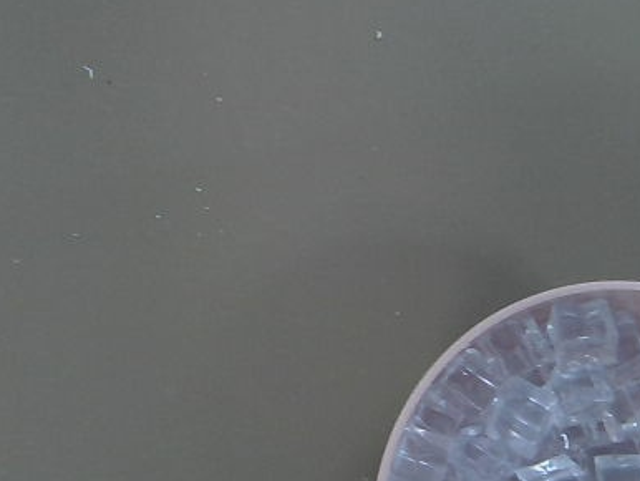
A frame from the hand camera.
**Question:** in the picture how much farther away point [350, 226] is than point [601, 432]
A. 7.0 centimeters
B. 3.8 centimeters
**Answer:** A.

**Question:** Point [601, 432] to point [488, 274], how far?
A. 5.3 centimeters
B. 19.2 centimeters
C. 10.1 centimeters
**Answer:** C.

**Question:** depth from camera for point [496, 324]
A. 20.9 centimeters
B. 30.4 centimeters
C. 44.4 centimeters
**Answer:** B.

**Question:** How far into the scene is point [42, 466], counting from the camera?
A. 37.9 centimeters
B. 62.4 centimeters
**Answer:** A.

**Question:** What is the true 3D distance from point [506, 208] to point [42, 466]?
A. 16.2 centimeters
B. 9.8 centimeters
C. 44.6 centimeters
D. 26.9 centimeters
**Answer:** D.

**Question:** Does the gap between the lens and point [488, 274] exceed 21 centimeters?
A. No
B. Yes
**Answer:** B.

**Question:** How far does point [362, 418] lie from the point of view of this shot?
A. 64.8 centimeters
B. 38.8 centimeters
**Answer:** B.

